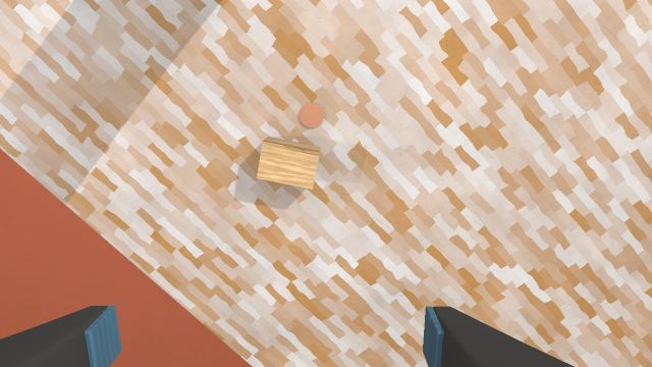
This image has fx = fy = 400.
(1) dist the block at 288,162 to the coin at 311,115? Use m.
Solution: In the real scene, the block at 288,162 and the coin at 311,115 are separated by 0.049 meters, point to point.
(2) How much farther from the camera is the point at 21,250 than the coin at 311,115? Use m.
Solution: Subtracting the depth of the coin at 311,115 from that of the point at 21,250 gives 0.734 meters.
(3) Roughly how far is the point at 583,335 from the point at 99,5 in the actual scene? Use m.
Solution: Measured in 3D, the distance from the point at 583,335 to the point at 99,5 is 0.554 meters.
(4) how far between the point at 4,9 and the point at 126,260
Use m.
Solution: The point at 4,9 and the point at 126,260 sit about 0.877 meters from each other.
(5) Let me know whether the block at 288,162 is farther from the camera than 0.5 meters.
Solution: Nope.
(6) please estimate depth for the point at 364,128
Use m.
Solution: The camera is separated from the point at 364,128 by 0.361 meters.
(7) The point at 126,260 or the point at 4,9: which one is farther away from the camera?
Solution: In this photo, of the point at 126,260 and the point at 4,9, the more distant one is the point at 126,260.
